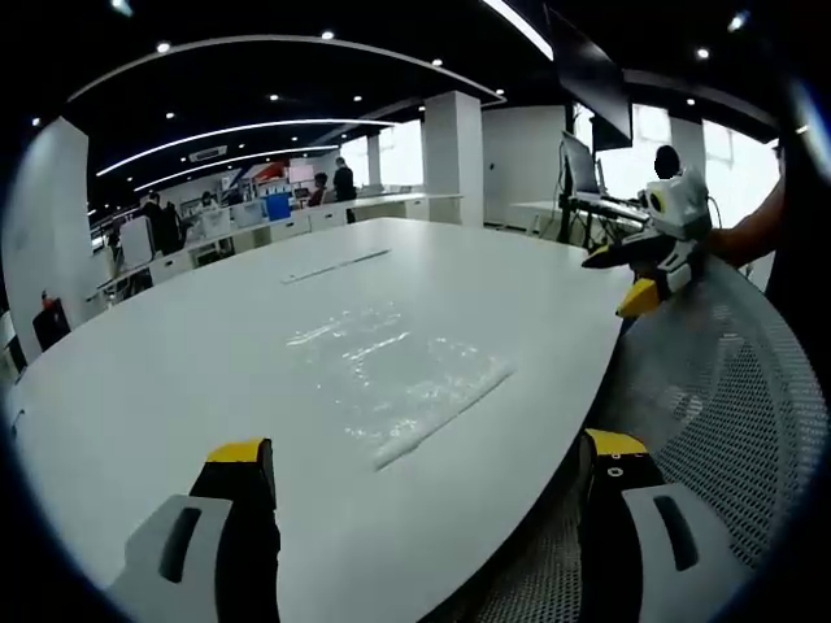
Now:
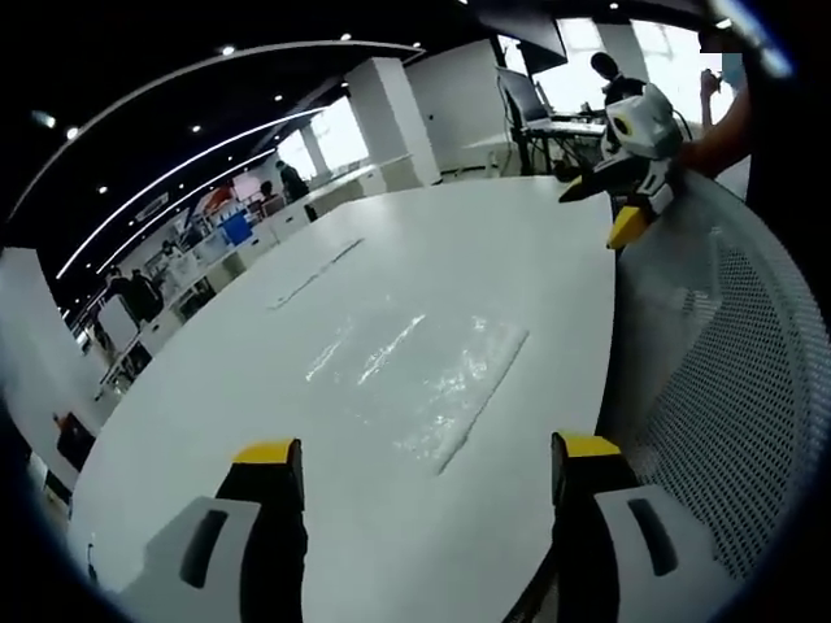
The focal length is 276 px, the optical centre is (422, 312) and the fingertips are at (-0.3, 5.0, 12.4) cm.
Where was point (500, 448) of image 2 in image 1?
[448, 465]
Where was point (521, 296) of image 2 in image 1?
[518, 339]
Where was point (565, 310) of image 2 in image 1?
[556, 363]
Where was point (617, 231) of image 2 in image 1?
[629, 299]
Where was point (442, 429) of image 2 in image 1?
[397, 431]
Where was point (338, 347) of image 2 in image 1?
[326, 332]
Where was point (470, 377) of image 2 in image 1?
[444, 393]
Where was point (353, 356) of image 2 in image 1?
[337, 344]
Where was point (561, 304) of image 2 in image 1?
[554, 357]
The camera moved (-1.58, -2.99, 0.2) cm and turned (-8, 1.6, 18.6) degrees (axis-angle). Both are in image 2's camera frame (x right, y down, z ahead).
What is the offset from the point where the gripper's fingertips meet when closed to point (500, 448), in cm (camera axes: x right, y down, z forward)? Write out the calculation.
Same point in image 1: (448, 465)
Lens distortion: noticeable, but triangulation still works here
Corrected for the turn = (448, 465) rotated by (8, -1.6, -18.6) degrees = (477, 404)
Shift in y = 404 − 448 = -44 px
Pixels from centre = 404 − 312 = 92 px
Depth = (focal length × move down − pixels from centre × move ahead) ÷ shift = (276 × (-2.99) − 92 × 0.2) ÷ (-44) = (-825.24 − 18.4) ÷ (-44) = -843.64 ÷ (-44) = 19.2 cm
Right of the camera ≈ 6.2 cm
Down from the camera ≈ 10.8 cm
From the fingertips = (right, down, depth) − fingertips = (6.2, 10.8, 19.2) − (-0.3, 5.0, 12.4) = (6.5, 5.8, 6.8) cm
Is that point where the fingertips would close? no
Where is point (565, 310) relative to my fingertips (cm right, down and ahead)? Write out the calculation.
Same point in image 1: (556, 363)
Lens distortion: small
Corrected for the turn = (556, 363) rotated by (8, -1.6, -18.6) degrees = (549, 281)
Shift in y = 281 − 310 = -29 px
Pixels from centre = 281 − 312 = -31 px
Depth = (focal length × move down − pixels from centre × move ahead) ÷ shift = (276 × (-2.99) − (-31) × 0.2) ÷ (-29) = (-825.24 − (-6.2)) ÷ (-29) = -819.04 ÷ (-29) = 28.2 cm
Right of the camera ≈ 16.2 cm
Down from the camera ≈ -0.1 cm
From the fingertips = (right, down, depth) − fingertips = (16.2, -0.1, 28.2) − (-0.3, 5.0, 12.4) = (16.5, -5.1, 15.8) cm
Is that point where the fingertips would close? no
